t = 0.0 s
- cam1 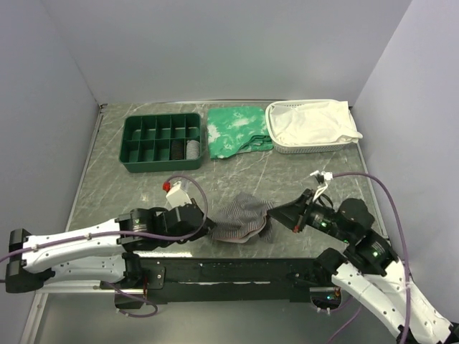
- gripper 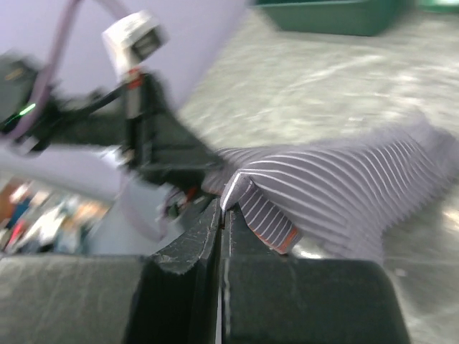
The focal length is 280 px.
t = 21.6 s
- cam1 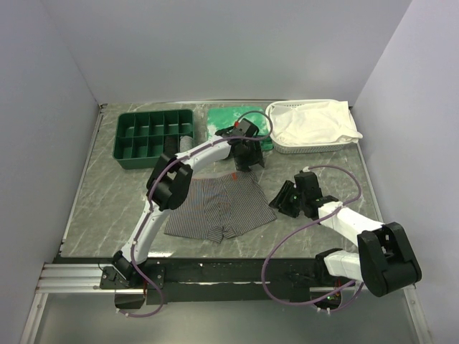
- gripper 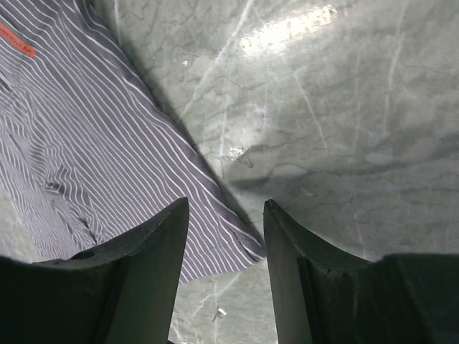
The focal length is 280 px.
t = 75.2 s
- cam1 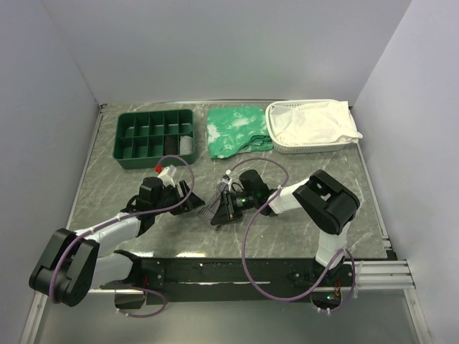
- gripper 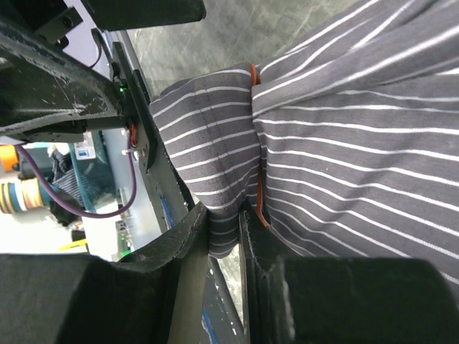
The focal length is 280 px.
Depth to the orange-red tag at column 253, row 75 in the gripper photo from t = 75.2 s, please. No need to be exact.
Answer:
12 centimeters
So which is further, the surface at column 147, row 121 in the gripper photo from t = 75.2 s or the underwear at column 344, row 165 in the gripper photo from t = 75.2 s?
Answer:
the surface at column 147, row 121 in the gripper photo from t = 75.2 s
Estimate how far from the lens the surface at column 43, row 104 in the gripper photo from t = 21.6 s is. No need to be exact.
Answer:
24 centimeters
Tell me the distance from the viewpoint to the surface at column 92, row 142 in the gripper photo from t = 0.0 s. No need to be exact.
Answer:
30 centimeters
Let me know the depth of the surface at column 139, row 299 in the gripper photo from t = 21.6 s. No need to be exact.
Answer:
8 centimeters
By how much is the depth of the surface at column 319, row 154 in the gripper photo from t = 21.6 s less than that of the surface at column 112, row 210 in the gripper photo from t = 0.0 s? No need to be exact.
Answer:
73 centimeters
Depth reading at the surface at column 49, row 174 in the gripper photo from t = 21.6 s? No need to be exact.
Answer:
29 centimeters
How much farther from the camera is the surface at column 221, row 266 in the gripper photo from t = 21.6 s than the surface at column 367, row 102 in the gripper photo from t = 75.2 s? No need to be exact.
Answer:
10 centimeters
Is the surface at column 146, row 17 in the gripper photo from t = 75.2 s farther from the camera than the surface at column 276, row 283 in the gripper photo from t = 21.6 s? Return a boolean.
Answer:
true
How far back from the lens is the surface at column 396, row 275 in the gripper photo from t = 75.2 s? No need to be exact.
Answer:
3 centimeters
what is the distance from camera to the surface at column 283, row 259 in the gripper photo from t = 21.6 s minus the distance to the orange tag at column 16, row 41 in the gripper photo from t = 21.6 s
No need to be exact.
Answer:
-13 centimeters
